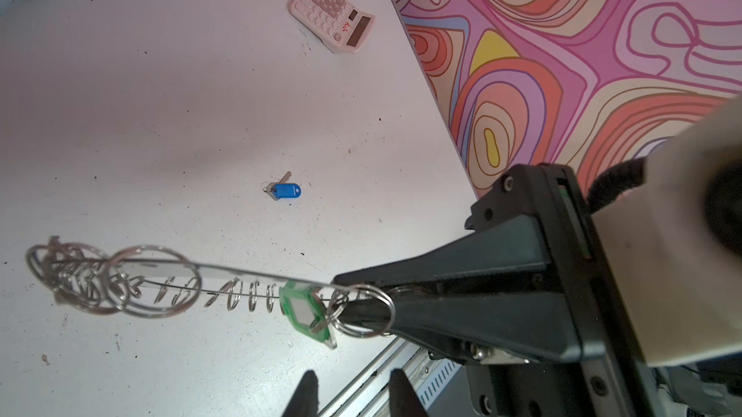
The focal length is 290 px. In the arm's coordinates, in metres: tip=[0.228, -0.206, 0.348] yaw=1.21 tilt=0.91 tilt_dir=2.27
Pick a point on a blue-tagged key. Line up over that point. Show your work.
Blue-tagged key: pixel (285, 191)
Spot straight below the gripper: (208, 336)
Gap right in the image ≈ 0.082 m
Gap up in the image ≈ 0.198 m
Image right, in the arm's axes = (cos(yaw), sin(yaw)) = (cos(1.21), sin(1.21)) = (0.353, 0.936)
Image up, in the arm's axes = (-sin(yaw), cos(yaw)) = (-0.936, 0.353)
Move = gap right × image right + gap up × image up = 0.082 × (0.353, 0.936) + 0.198 × (-0.936, 0.353) = (-0.156, 0.147) m
Goal = tip + move = (0.228, -0.206) + (-0.156, 0.147) = (0.072, -0.059) m
Length of the move = √((-0.156)² + 0.147²) = 0.214 m
Already lined up (within 0.02 m)? 0.214 ≥ 0.02, so no
